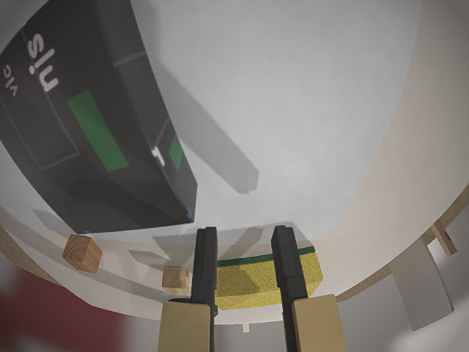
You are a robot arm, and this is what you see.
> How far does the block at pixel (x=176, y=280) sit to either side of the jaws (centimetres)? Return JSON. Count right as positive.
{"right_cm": -6.3}
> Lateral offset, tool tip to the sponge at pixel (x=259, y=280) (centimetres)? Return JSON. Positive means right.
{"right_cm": 1.5}
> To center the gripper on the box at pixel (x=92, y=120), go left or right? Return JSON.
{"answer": "left"}
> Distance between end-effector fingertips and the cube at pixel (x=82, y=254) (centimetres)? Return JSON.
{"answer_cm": 14.6}
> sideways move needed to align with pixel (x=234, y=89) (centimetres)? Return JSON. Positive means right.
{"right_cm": -0.6}
